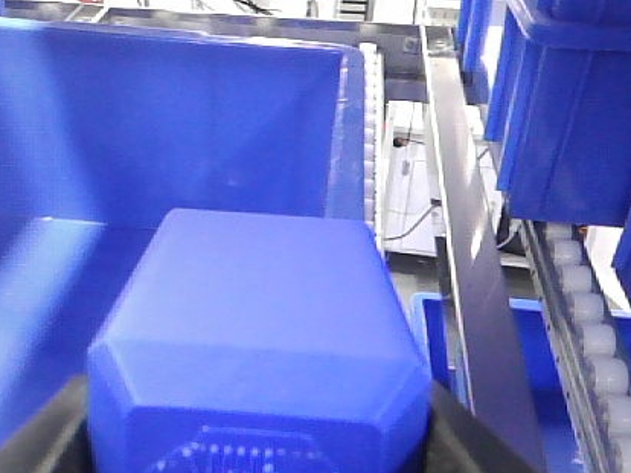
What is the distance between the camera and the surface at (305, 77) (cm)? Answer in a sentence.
The distance from the camera to the surface at (305, 77) is 54.7 centimeters.

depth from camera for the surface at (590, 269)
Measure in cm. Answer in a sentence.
The distance between the camera and the surface at (590, 269) comes out to 64.6 centimeters.

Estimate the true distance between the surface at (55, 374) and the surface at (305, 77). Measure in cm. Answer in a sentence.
The estimated distance from the surface at (305, 77) to the surface at (55, 374) is 26.9 centimeters.

